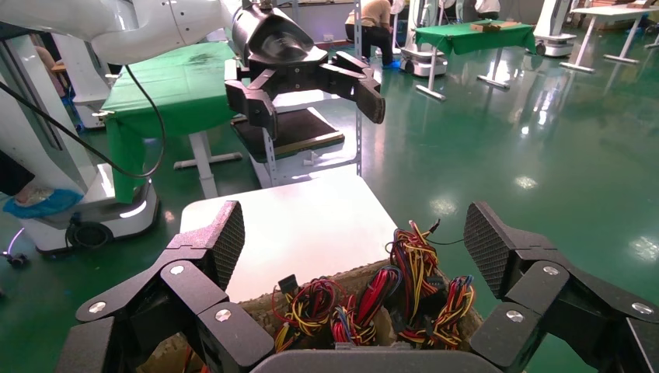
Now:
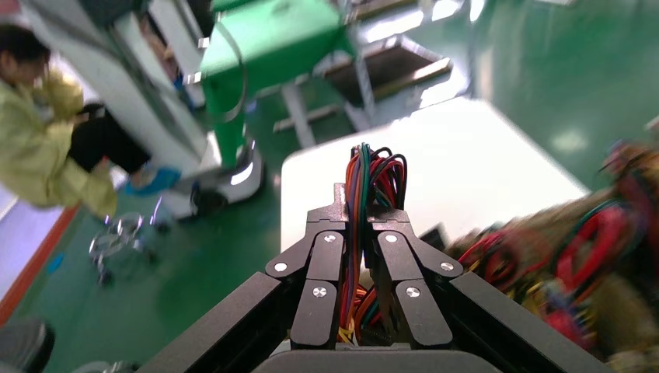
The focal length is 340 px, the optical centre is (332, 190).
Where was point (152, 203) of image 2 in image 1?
[10, 232]
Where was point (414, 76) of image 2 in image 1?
[313, 141]
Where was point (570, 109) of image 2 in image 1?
[434, 183]
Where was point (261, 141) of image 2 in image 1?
[158, 177]
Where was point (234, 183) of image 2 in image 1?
[123, 216]
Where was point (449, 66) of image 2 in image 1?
[342, 137]
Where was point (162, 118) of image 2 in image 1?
[47, 141]
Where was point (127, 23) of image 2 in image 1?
[21, 43]
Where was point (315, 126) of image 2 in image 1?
[217, 169]
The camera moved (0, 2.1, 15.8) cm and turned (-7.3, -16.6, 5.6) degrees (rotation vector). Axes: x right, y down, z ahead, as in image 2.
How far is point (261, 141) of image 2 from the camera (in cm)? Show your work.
Same point in image 1: (158, 177)
Lens distortion: small
Without the rotation = (158, 177) rotated by (7.3, 16.6, -5.6) degrees = (265, 147)
Shift in y = 147 - 141 = 6 px, too small to triangulate
Estimated depth ≈ 267.5 cm
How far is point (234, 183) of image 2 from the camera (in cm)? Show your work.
Same point in image 1: (123, 216)
Lens distortion: small
Without the rotation = (123, 216) rotated by (7.3, 16.6, -5.6) degrees = (243, 185)
Shift in x = 243 - 234 = 9 px, too small to triangulate
Estimated depth ≈ 195.0 cm
